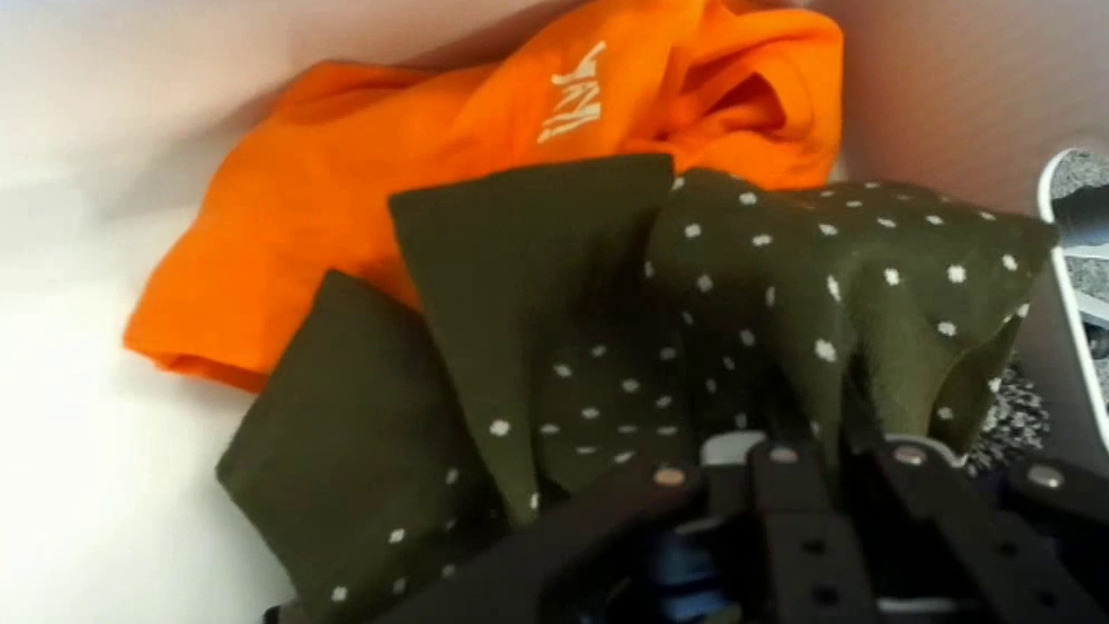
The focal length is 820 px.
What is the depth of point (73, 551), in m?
0.248
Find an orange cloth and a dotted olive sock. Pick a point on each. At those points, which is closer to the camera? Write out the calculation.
Orange cloth: pixel (496, 137), depth ≈ 23.5 cm
Dotted olive sock: pixel (606, 328), depth ≈ 17.9 cm
Comparison: 17.9 < 23.5
Closer: dotted olive sock
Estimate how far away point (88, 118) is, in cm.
23.6
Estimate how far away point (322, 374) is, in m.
0.217
